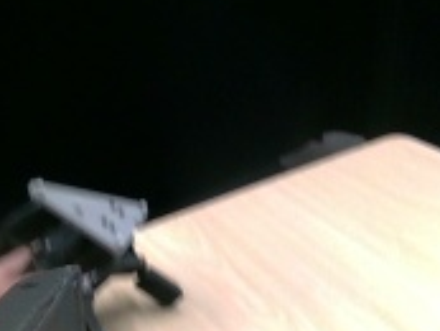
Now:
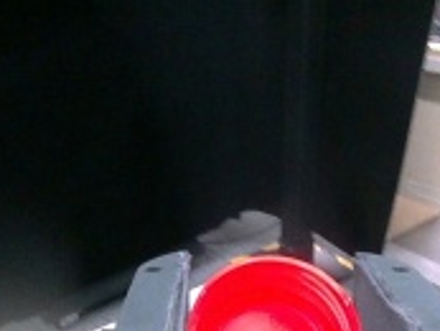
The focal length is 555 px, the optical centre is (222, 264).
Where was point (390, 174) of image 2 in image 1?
out of view
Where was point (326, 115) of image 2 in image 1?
[425, 19]
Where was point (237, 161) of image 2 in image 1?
[323, 76]
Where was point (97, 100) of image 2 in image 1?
[185, 4]
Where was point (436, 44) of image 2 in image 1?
out of view
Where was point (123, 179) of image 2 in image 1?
[208, 92]
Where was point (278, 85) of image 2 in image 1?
out of view
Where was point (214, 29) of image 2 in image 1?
out of view
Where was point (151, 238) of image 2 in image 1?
[234, 156]
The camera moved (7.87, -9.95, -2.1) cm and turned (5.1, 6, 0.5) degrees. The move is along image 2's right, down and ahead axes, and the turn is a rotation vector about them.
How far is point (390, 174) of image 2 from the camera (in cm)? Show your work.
Same point in image 1: out of view, so can't triangulate
Depth by eye ≈ 154.1 cm
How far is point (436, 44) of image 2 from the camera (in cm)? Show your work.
Same point in image 1: out of view, so can't triangulate
Depth by eye ≈ 170.9 cm
